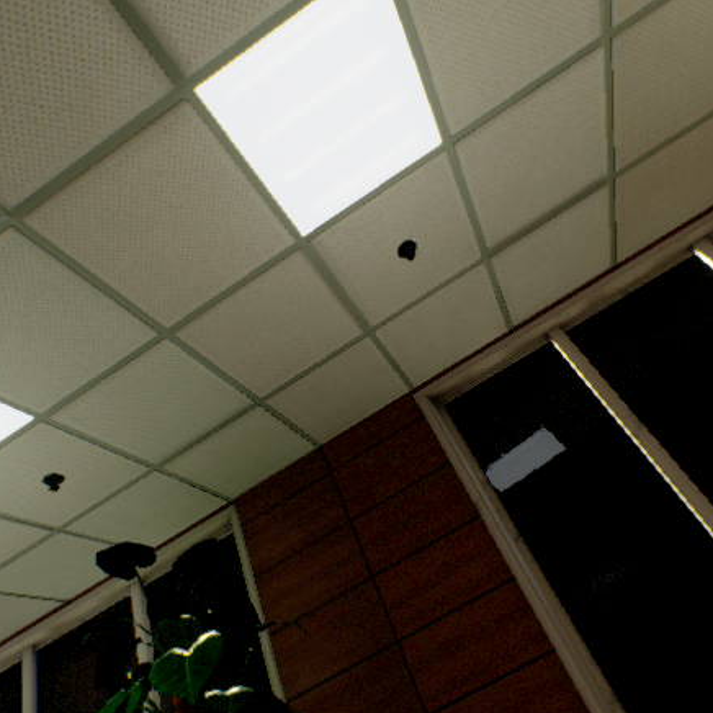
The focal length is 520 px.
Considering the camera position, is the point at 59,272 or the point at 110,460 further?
the point at 110,460

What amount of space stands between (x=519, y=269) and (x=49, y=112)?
307 centimetres

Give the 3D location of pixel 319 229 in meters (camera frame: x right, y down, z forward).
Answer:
(-0.21, -0.73, 3.15)

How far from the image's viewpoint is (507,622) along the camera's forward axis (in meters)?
3.44

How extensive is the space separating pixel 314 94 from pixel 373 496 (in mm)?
3003

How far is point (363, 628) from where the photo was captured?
3.82m

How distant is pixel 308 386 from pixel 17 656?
4.36m

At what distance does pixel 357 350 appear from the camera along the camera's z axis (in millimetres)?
4022

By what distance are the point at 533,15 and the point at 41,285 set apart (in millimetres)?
2830

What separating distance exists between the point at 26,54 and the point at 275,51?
37.8 inches

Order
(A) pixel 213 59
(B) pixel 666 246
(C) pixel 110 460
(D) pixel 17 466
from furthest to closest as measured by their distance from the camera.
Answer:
1. (B) pixel 666 246
2. (C) pixel 110 460
3. (D) pixel 17 466
4. (A) pixel 213 59

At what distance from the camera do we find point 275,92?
2.52 m

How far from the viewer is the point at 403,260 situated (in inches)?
139

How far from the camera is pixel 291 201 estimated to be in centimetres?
294

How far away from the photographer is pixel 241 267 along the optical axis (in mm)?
3125

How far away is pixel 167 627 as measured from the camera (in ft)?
10.1

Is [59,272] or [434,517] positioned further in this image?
[434,517]

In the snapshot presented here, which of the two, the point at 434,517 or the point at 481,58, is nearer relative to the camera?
the point at 481,58

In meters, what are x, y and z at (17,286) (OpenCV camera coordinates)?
(-1.70, -0.34, 2.74)

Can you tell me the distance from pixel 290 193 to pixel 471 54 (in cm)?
115

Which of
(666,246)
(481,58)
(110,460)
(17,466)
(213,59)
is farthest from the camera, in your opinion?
(666,246)

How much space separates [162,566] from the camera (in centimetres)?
508

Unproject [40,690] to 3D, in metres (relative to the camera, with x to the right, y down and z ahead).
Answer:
(-3.06, 3.26, 4.99)
